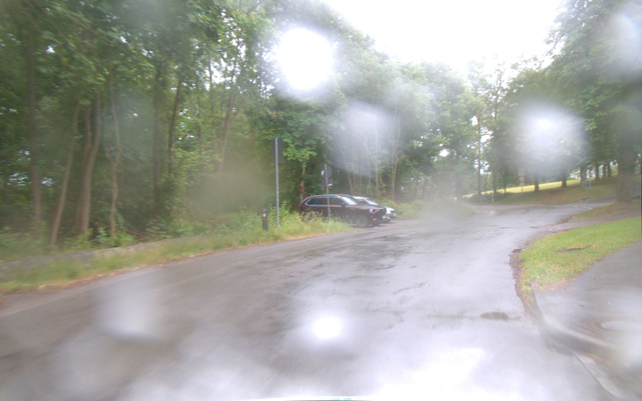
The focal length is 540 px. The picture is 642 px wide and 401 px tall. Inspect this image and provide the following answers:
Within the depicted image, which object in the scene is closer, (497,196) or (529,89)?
(529,89)

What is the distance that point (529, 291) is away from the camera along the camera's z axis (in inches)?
330

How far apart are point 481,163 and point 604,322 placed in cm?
6771

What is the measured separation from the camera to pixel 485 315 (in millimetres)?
7183

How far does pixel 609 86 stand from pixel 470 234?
12.7 meters

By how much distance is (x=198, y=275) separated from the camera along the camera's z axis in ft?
32.5

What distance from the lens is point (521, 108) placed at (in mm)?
61837

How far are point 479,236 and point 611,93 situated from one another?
35.3 feet

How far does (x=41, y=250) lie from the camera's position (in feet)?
41.3

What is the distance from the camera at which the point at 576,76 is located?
24.9m

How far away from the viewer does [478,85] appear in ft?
244

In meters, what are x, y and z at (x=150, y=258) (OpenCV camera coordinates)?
(-3.93, 1.30, 12.07)

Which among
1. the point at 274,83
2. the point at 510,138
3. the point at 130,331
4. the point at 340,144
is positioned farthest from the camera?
the point at 510,138

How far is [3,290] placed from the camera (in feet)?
27.9

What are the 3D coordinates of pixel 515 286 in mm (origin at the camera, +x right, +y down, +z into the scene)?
(3178, 1436, 9084)

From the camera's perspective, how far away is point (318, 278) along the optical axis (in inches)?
377

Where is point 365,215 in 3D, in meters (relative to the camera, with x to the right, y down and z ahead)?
(2.04, 0.89, 28.35)

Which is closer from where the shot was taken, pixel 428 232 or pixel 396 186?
pixel 428 232

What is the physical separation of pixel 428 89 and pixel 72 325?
48250 millimetres

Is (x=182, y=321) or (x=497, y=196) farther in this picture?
(x=497, y=196)

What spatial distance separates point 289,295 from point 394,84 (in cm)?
4117

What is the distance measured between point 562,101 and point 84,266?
24.5 m

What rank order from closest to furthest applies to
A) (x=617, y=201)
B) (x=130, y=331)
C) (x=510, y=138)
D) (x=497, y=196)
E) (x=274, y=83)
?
(x=130, y=331)
(x=617, y=201)
(x=274, y=83)
(x=510, y=138)
(x=497, y=196)
